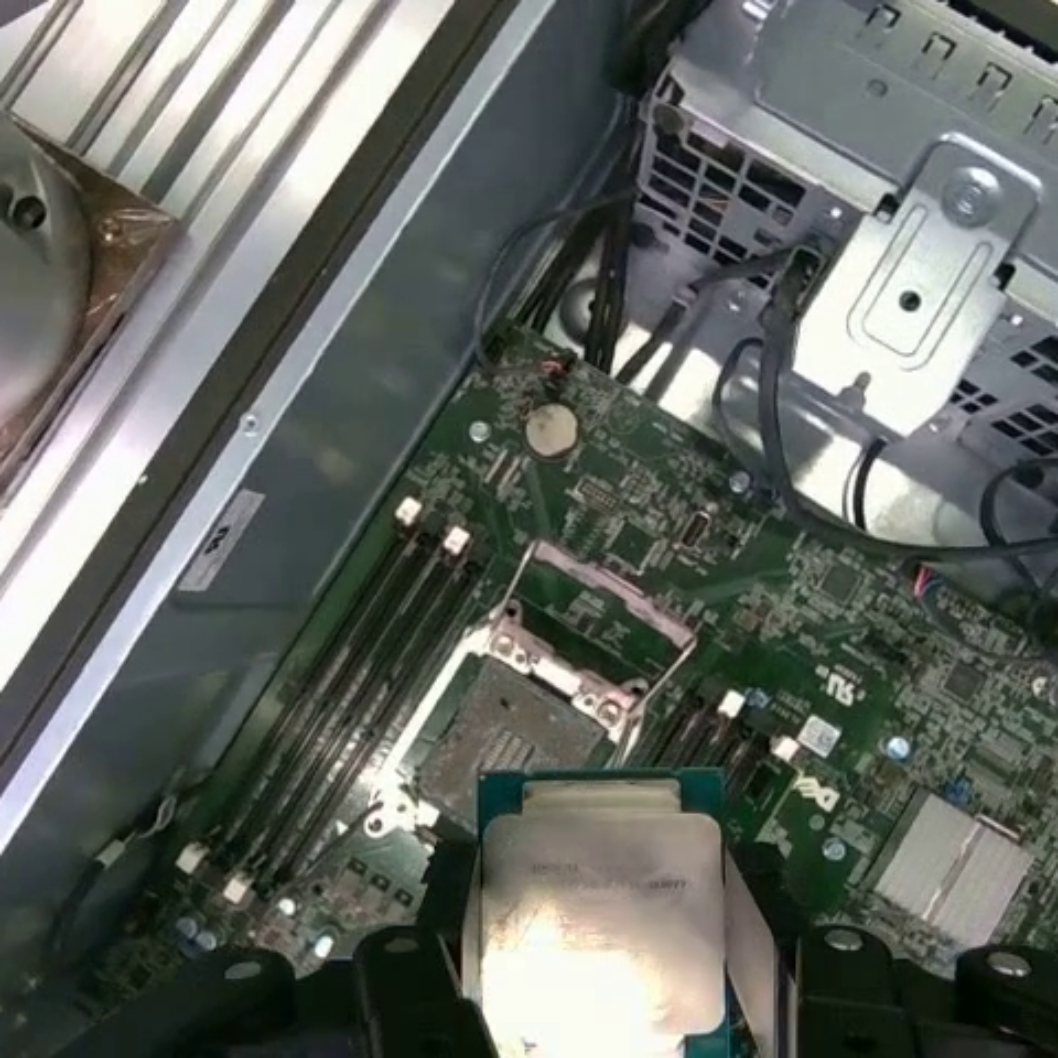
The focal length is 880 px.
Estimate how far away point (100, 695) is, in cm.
18.3
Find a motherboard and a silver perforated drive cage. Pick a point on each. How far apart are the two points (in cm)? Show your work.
Motherboard: at (576, 589), depth ≈ 33.0 cm
Silver perforated drive cage: at (1041, 287), depth ≈ 25.5 cm
Offset across the image ≈ 16.4 cm
Depth offset = 33.0 - 25.5 = 7.5 cm
Straight-line distance = √(offset across the image² + depth offset²) = √(16.4² + 7.5²) = 18.0 cm
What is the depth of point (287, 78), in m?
0.372
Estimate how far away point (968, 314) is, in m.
0.253
